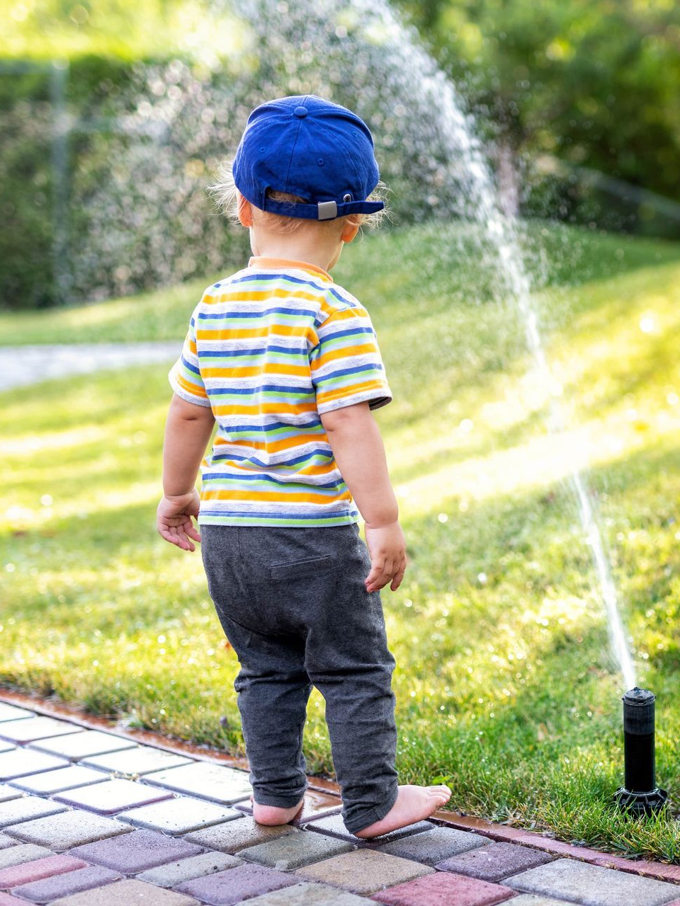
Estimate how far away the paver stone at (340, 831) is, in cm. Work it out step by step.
Opposite edges: (311, 821), (429, 829)
True span: about 25.2 cm
Span in the image = sqrt((429 - 311)^2 + (829 - 821)^2) = 118 px
Focal length: about 1310 px
Depth = focal length * true span / span in the image = 1310 * 25.2 / 118 = 279.8 cm
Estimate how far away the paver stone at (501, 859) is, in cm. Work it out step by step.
Opposite edges: (435, 865), (552, 858)
True span: about 23.1 cm
Span in the image = sqrt((552 - 435)^2 + (865 - 858)^2) = 117 px
Depth = focal length * true span / span in the image = 1310 * 23.1 / 117 = 258.6 cm
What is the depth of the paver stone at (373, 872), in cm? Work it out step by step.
Opposite edges: (295, 872), (433, 872)
True span: about 26.8 cm
Span in the image = 433 - 295 = 138 px
Depth = focal length * true span / span in the image = 1310 * 26.8 / 138 = 254.4 cm
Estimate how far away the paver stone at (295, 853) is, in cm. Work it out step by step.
Opposite edges: (236, 854), (355, 847)
True span: about 24.1 cm
Span in the image = sqrt((355 - 236)^2 + (854 - 847)^2) = 119 px
Depth = focal length * true span / span in the image = 1310 * 24.1 / 119 = 265.3 cm
